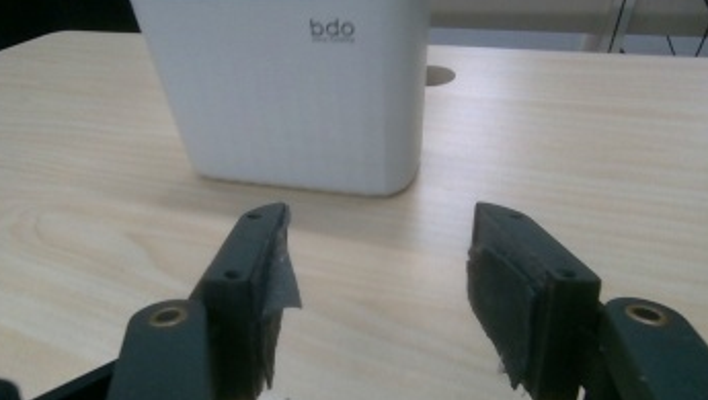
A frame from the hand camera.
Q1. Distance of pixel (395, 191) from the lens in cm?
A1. 25.6 centimetres

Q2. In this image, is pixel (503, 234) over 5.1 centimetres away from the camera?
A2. yes

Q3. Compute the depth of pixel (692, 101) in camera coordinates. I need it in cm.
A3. 33.3 centimetres

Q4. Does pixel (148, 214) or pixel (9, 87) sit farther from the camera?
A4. pixel (9, 87)

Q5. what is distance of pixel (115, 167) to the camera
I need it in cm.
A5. 30.5 centimetres

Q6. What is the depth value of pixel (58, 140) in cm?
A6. 34.1 centimetres

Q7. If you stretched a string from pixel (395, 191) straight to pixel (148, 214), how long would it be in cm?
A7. 14.6 centimetres

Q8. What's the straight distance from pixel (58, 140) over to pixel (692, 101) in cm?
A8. 48.0 centimetres

